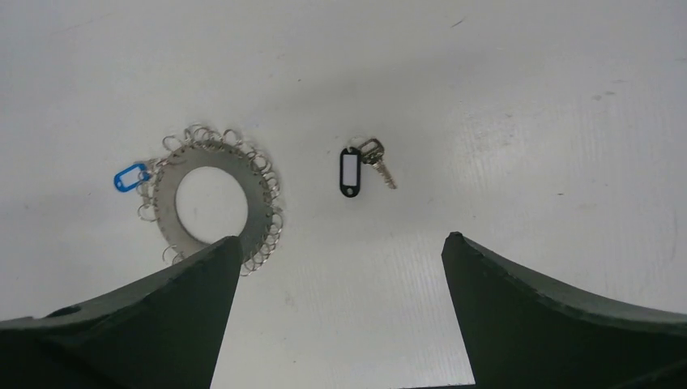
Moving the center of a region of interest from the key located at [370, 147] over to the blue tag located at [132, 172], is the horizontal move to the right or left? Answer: Left.
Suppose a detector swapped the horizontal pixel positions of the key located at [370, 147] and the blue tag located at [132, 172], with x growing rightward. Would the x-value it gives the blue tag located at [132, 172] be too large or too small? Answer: Too large.
